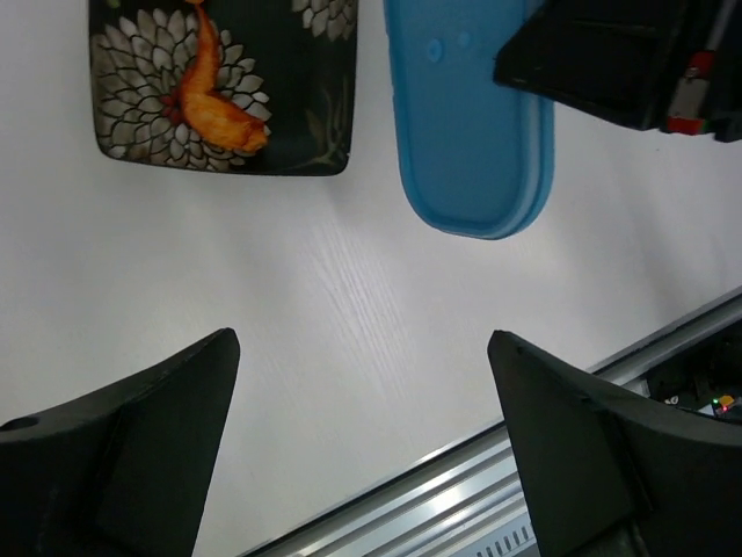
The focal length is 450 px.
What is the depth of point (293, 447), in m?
0.413
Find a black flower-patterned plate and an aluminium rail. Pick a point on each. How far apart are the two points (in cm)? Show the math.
Black flower-patterned plate: pixel (140, 139), depth ≈ 34.1 cm
Aluminium rail: pixel (475, 490), depth ≈ 46.3 cm
Offset across the image ≈ 42.8 cm
Depth offset = 46.3 − 34.1 = 12.2 cm
Total distance = √(offset across the image² + depth offset²) = √(42.8² + 12.2²) = 44.5 cm
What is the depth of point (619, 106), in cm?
14.0
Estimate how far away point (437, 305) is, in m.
0.432
